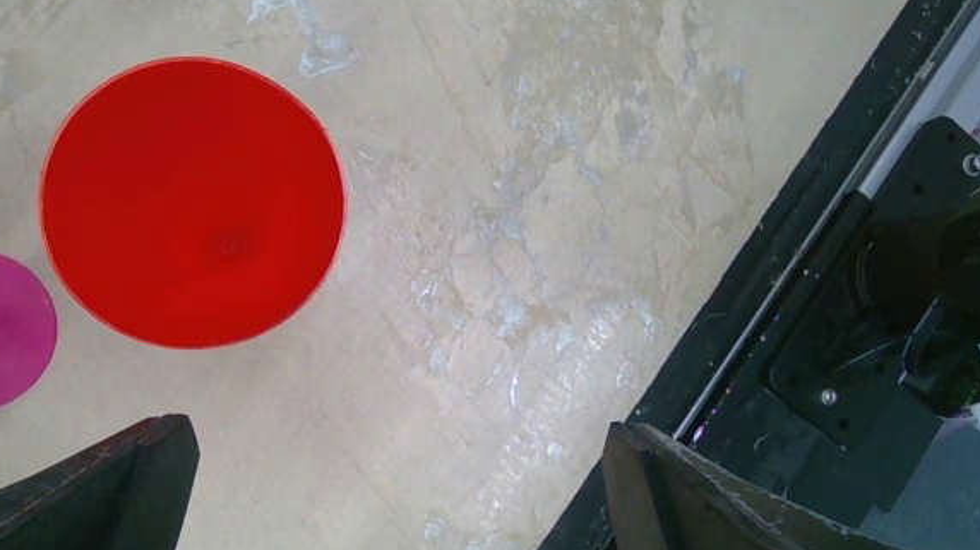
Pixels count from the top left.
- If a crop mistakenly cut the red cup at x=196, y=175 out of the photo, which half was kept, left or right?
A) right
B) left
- A
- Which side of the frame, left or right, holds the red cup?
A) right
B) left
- B
